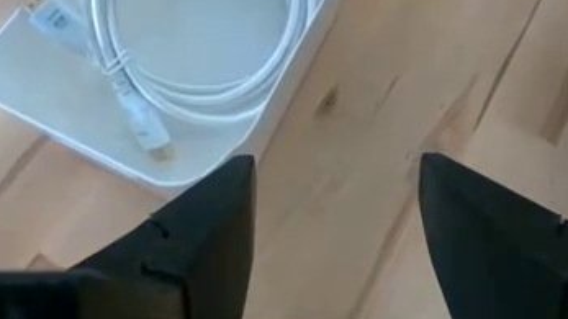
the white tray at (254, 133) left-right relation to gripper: Left
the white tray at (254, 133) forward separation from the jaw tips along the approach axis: 0.145 m
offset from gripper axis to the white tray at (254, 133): 0.028 m to the left, 0.060 m down
